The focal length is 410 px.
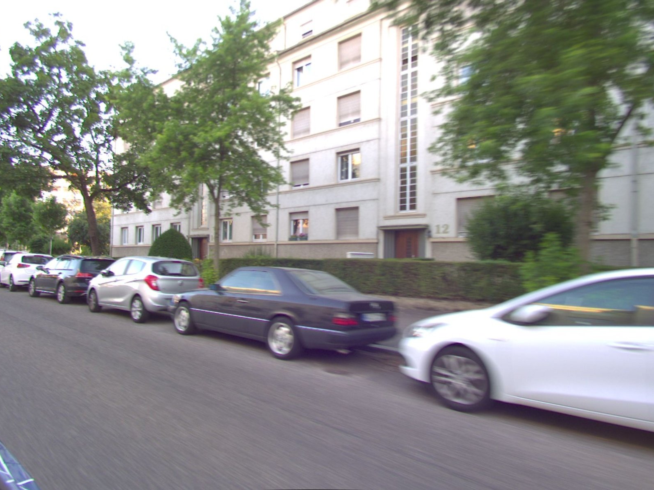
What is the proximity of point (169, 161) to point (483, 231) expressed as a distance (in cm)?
1056

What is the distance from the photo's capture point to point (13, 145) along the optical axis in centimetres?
1762

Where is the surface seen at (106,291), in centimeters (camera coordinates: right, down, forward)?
(-531, 109, 971)

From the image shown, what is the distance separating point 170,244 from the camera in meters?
23.7

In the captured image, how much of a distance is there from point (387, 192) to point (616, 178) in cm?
918

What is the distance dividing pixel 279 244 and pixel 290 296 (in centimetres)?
1893

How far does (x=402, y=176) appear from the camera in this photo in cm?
2196

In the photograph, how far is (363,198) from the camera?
20992 millimetres

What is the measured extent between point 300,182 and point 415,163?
7.36 m

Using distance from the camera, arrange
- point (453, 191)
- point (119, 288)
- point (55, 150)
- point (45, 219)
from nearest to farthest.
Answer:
point (119, 288) → point (453, 191) → point (55, 150) → point (45, 219)

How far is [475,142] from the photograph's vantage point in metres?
6.45

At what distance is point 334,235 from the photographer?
2225 centimetres

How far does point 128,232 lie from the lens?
38260 mm

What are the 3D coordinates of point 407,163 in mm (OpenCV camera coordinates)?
(3927, -3894, 20006)

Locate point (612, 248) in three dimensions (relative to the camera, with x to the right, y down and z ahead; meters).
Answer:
(9.82, 0.12, 14.30)

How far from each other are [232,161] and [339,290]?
11.5m

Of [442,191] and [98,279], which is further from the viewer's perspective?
[442,191]

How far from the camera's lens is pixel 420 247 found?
1924 cm

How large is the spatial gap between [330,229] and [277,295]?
16326 mm

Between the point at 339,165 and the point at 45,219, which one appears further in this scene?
the point at 45,219

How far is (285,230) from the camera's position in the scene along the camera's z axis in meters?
24.6

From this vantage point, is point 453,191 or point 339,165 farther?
point 339,165

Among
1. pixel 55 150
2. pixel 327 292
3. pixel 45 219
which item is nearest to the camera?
pixel 327 292
